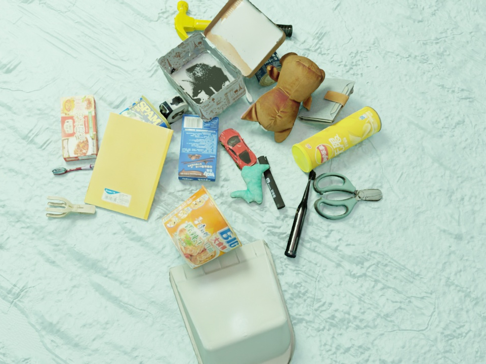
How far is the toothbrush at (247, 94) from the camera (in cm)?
113.1
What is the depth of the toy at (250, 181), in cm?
104.2
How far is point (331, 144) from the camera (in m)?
1.05
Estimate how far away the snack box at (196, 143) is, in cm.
106.7
